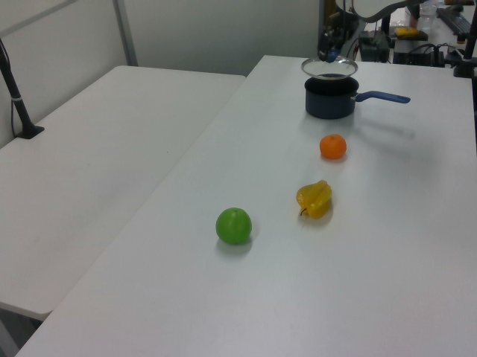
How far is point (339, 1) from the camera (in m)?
1.205
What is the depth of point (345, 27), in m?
1.249
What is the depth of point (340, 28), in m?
1.254
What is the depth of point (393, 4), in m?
1.025
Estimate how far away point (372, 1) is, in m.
1.043
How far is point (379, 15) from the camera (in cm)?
106.1
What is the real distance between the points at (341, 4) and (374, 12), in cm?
17.0
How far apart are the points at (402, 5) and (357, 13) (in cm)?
10.9
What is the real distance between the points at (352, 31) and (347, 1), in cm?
16.3
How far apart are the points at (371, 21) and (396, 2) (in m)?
0.081
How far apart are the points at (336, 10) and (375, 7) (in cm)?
20.6
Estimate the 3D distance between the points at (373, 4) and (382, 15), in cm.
3.7
